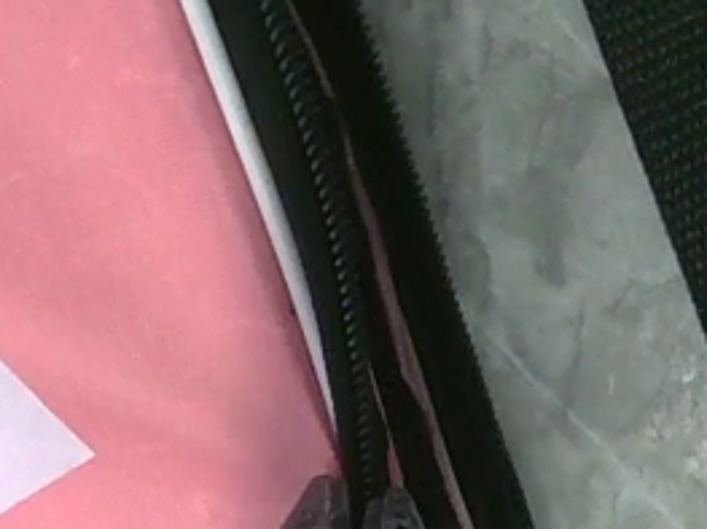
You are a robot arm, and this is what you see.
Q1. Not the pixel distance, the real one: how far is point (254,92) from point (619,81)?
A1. 4.7 cm

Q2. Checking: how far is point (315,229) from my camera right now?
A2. 14.8 cm

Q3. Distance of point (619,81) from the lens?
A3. 15.1 cm

